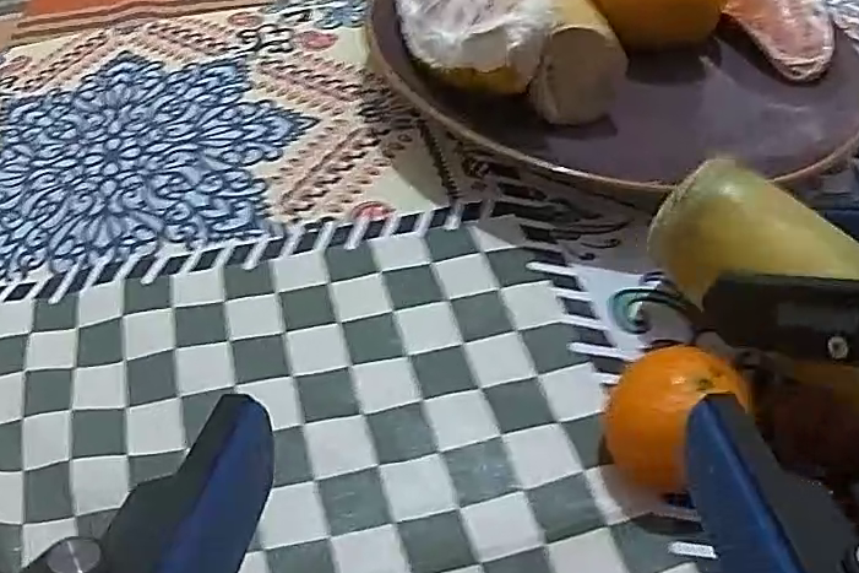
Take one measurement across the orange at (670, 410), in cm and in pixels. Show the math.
Actual span ≈ 3.2 cm
Edges: (620, 468), (716, 357)
Span in the image = √((716 − 620)² + (468 − 357)²) = 147 px
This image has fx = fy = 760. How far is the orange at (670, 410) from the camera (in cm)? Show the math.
Depth = focal length × actual span ÷ span in the image = 760 × 3.2 ÷ 147 = 16.5 cm
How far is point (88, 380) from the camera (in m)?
0.175
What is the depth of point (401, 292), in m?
0.206
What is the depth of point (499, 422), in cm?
17.7
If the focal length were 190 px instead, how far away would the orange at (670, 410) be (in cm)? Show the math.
Depth = focal length × actual span ÷ span in the image = 190 × 3.2 ÷ 147 = 4.1 cm
